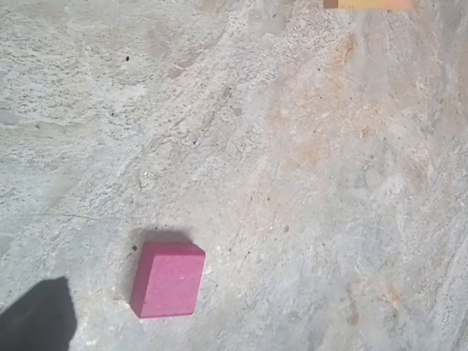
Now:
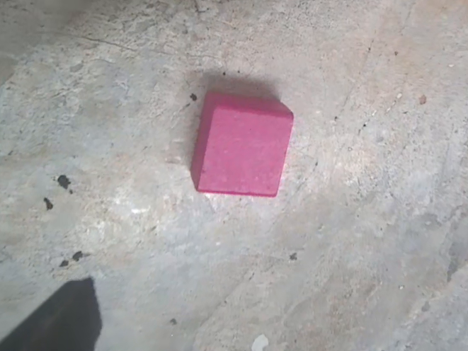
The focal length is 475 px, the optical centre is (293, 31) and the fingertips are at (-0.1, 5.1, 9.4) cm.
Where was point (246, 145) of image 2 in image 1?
[174, 279]
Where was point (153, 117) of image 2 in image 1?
[106, 267]
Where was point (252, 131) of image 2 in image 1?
[179, 268]
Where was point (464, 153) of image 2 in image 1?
[314, 263]
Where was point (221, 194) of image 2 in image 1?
[152, 319]
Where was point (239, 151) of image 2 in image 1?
[170, 284]
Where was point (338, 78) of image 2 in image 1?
[232, 221]
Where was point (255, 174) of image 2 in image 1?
[179, 299]
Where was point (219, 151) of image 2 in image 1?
[156, 286]
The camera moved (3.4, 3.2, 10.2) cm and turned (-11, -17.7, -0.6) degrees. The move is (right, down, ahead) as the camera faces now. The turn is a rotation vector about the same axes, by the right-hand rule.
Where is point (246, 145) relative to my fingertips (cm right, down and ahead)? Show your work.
In image 1: (174, 279)
Lens distortion: small
With the camera's turn undone = (174, 279) rotated by (11, 17.7, 0.6) degrees = (325, 167)
Disparity in x = 325 - 246 = 79 px
Pixels from centre = 325 - 293 = 32 px
Depth = (focal length * move right - pixels from centre * move ahead) / disparity = (475 * 3.4 - 32 * 10.2) / 79 = (1615 - 326.4) / 79 = 1288.6 / 79 = 16.3 cm
Right of the camera ~ -1.6 cm
Down from the camera ~ 3.7 cm
From the fingertips = (right, down, depth) - fingertips = (-1.6, 3.7, 16.3) - (-0.1, 5.1, 9.4) = (-1.5, -1.4, 6.9) cm
Between the fingers? no
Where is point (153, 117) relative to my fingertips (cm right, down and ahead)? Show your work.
In image 1: (106, 267)
Lens distortion: small
With the camera's turn undone = (106, 267) rotated by (11, 17.7, 0.6) degrees = (267, 149)
Disparity in x = 267 - 153 = 114 px
Pixels from centre = 267 - 293 = -26 px
Depth = (focal length * move right - pixels from centre * move ahead) / disparity = (475 * 3.4 - (-26) * 10.2) / 114 = (1615 - (-265.2)) / 114 = 1880.2 / 114 = 16.5 cm
Right of the camera ~ -4.8 cm
Down from the camera ~ 2.8 cm
From the fingertips = (right, down, depth) - fingertips = (-4.8, 2.8, 16.5) - (-0.1, 5.1, 9.4) = (-4.7, -2.3, 7.1) cm
Between the fingers? no
